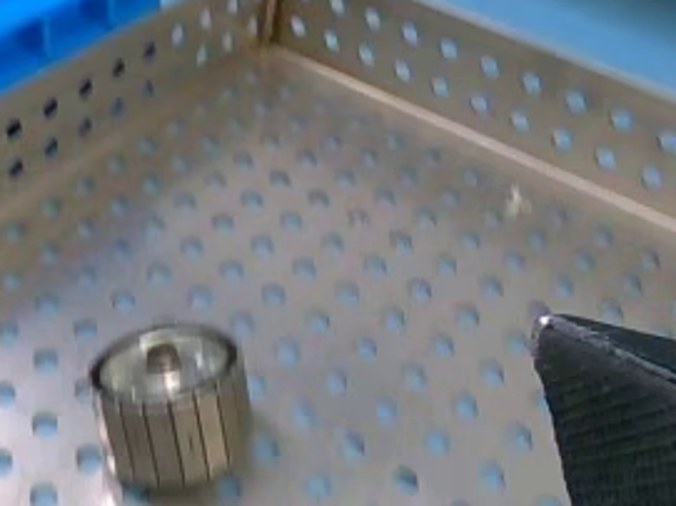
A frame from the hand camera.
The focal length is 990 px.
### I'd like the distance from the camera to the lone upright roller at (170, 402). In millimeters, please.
211 mm.

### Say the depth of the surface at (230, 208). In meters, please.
0.293 m.

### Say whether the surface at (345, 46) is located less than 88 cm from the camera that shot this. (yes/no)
Yes.

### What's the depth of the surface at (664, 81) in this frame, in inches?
15.0 in.

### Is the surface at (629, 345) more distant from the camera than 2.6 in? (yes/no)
Yes.

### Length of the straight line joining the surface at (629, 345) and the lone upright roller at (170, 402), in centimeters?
13.4 cm.

